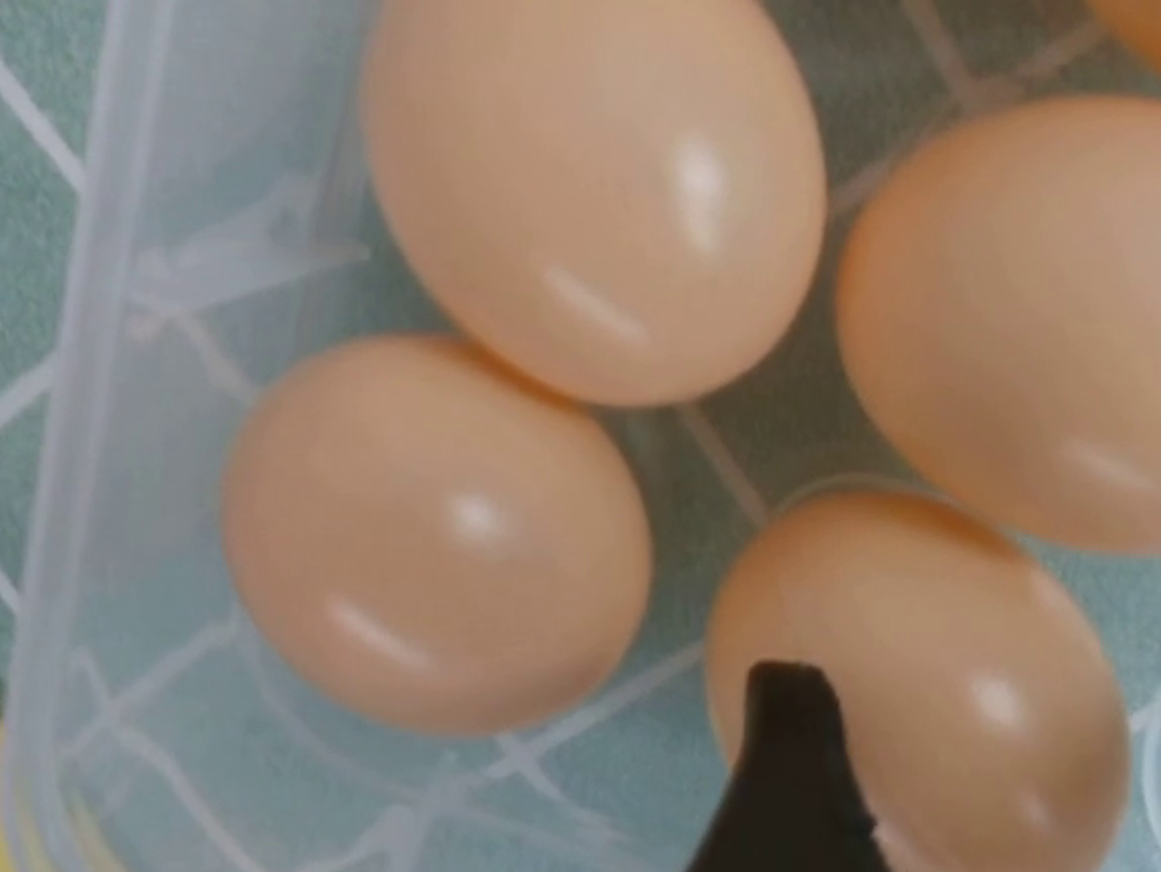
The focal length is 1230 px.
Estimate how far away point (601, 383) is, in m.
0.117
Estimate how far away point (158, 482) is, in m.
0.175
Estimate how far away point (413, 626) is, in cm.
12.4
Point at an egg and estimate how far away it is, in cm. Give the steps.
Pixel: (923, 711)
Endpoints: (746, 550), (1107, 848)
Apparent size = sqrt((1107 - 746)**2 + (848 - 550)**2) = 468 px
Actual size ~ 4.9 cm
Distance from the camera = focal length * actual size / apparent size = 1230 * 4.9 / 468 = 12.9 cm
